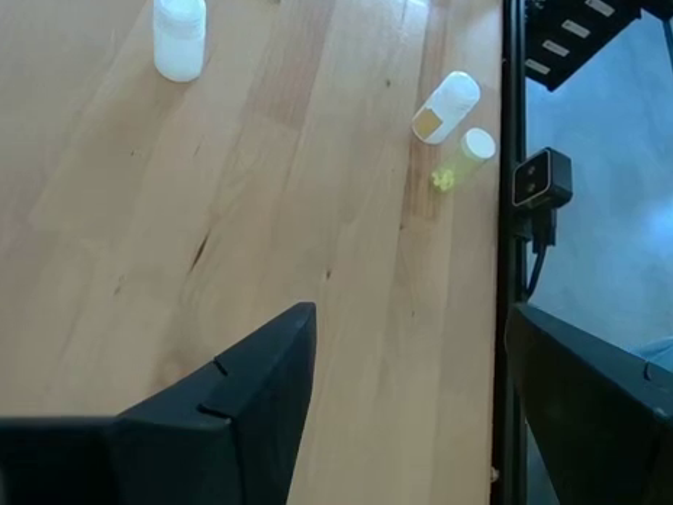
end effector move to the white bottle seen at (180, 10) (L/R, U/D, F/B) - Left 13.0 cm, up 9.6 cm, forward 23.3 cm.
the small whitish bottle seen at (454, 97) L/R of the fingertips - Right.
forward fingertip travel left to the small whitish bottle seen at (454, 97) - 29.8 cm.
